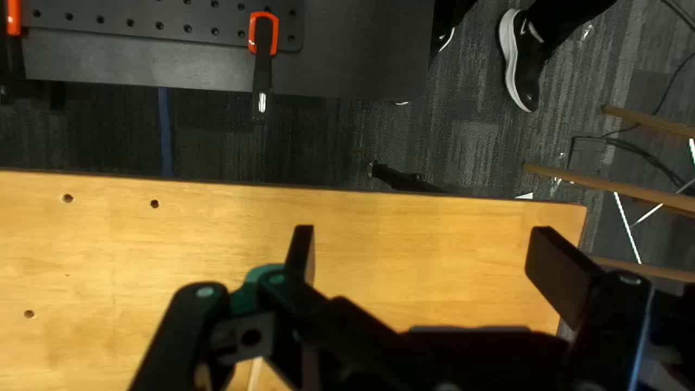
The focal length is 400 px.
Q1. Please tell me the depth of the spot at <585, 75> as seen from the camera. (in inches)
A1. 52.5 inches

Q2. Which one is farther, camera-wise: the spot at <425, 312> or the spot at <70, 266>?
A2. the spot at <425, 312>

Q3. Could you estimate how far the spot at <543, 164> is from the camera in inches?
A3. 54.1 inches

